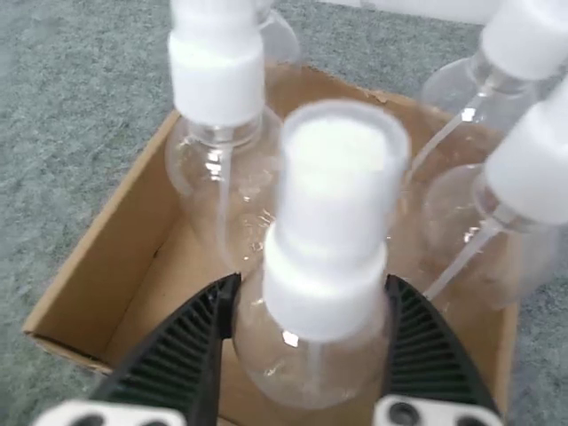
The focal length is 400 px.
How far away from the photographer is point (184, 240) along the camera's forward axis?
0.24 meters

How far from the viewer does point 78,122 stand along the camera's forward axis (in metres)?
0.26

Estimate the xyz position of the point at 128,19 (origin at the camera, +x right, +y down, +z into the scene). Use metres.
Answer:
(-0.129, -0.155, 0.319)

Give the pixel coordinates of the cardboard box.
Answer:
(98, 267)

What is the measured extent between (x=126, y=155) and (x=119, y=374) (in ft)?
0.62

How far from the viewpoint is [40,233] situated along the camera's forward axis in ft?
0.72

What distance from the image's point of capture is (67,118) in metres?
0.26

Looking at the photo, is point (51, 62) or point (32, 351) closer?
point (32, 351)

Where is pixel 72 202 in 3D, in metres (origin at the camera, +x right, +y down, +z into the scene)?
(-0.126, -0.006, 0.232)

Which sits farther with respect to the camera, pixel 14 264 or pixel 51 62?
pixel 51 62

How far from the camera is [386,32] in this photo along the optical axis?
1.092 feet

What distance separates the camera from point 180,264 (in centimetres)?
23.3

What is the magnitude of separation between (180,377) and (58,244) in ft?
0.54

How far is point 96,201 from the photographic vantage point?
0.23m

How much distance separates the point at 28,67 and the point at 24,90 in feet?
0.08

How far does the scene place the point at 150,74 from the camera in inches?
11.34

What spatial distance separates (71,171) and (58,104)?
0.06 metres
